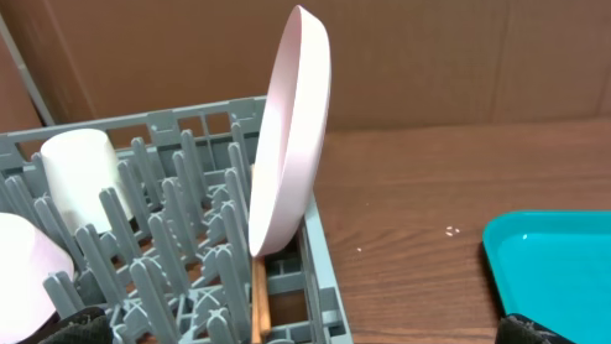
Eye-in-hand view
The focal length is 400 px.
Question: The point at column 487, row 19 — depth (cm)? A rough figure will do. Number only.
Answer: 52

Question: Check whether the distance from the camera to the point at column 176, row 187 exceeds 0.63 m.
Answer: No

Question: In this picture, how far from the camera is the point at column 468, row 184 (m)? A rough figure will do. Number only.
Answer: 0.45

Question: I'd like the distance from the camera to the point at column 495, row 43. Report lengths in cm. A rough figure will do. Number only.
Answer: 53

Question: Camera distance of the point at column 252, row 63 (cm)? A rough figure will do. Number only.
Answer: 60

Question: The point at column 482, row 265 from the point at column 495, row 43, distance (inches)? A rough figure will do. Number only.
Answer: 13

